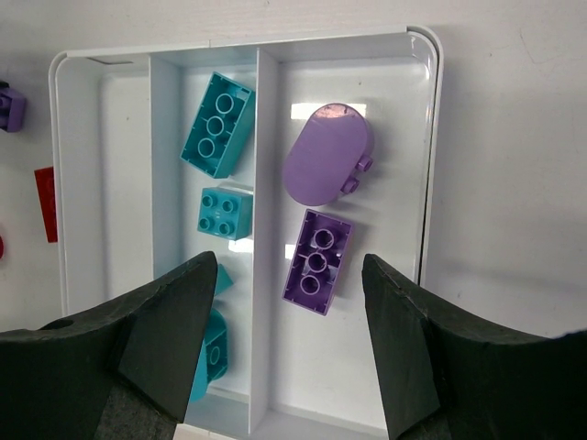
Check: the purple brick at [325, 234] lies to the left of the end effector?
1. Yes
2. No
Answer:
2
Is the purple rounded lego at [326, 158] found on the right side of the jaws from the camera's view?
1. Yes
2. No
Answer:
1
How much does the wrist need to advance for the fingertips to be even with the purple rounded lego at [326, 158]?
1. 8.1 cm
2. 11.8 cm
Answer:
1
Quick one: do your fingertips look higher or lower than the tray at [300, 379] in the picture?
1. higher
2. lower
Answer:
1
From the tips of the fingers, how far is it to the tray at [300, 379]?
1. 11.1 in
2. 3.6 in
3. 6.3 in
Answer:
3
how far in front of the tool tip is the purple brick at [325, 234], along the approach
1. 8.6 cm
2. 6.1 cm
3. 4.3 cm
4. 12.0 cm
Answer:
2
